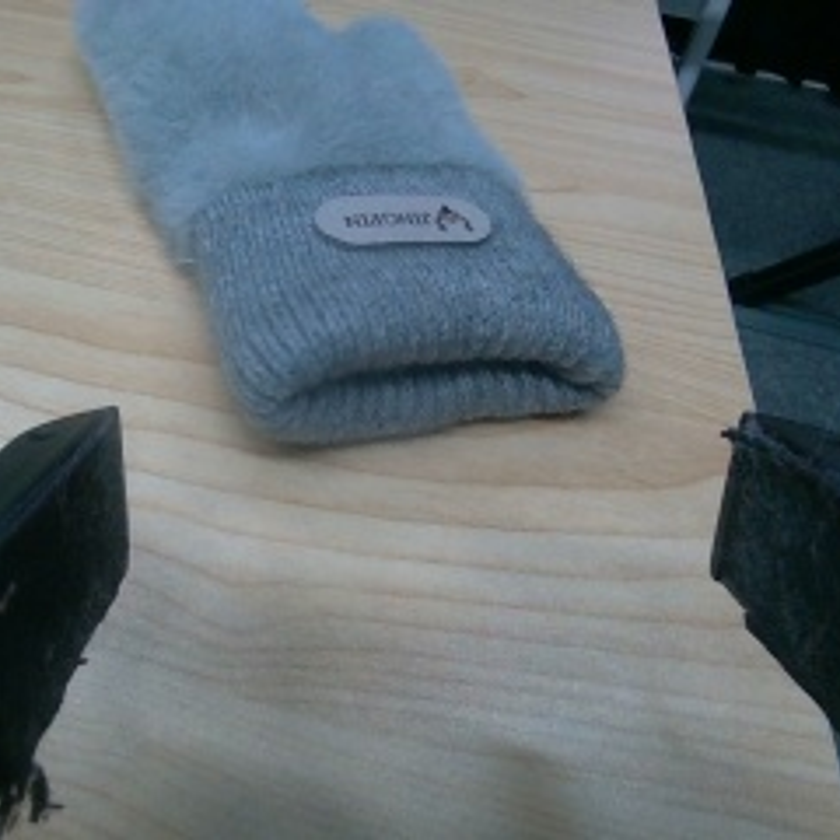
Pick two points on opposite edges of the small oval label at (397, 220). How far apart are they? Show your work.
True span ≈ 3.7 cm
Edges: (316, 220), (488, 220)
Apparent span = 488 - 316 = 172 px
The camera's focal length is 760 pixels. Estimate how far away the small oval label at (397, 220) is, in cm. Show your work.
Depth = focal length · true span / apparent span = 760 · 3.7 / 172 = 16.3 cm
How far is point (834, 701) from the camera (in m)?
0.075
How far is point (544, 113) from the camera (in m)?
0.277
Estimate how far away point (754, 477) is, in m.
0.087
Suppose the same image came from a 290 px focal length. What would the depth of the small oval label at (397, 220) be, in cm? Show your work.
Depth = focal length · true span / apparent span = 290 · 3.7 / 172 = 6.2 cm
